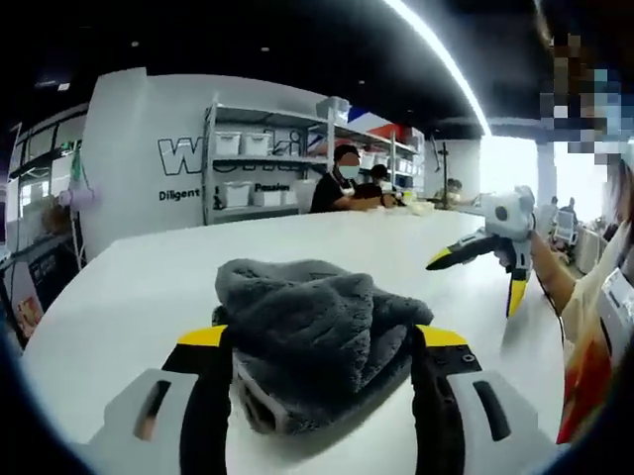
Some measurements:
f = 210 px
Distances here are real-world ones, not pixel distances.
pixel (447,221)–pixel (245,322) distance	120.6 cm
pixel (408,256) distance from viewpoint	48.4 cm
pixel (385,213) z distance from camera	134.3 cm
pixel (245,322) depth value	15.2 cm
